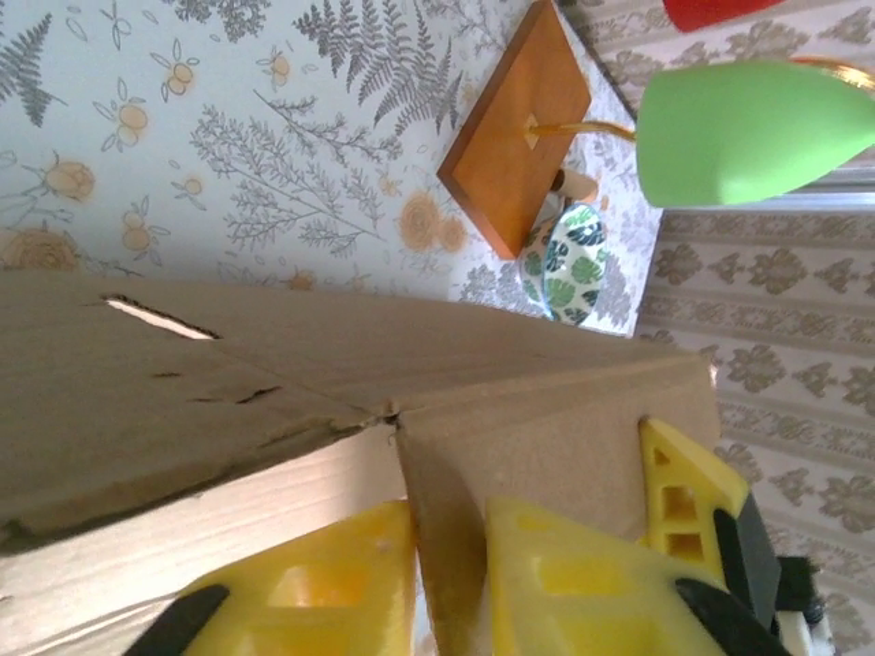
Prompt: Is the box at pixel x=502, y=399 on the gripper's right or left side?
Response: Right

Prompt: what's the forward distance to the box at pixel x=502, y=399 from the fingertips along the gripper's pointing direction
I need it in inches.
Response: 1.1 inches

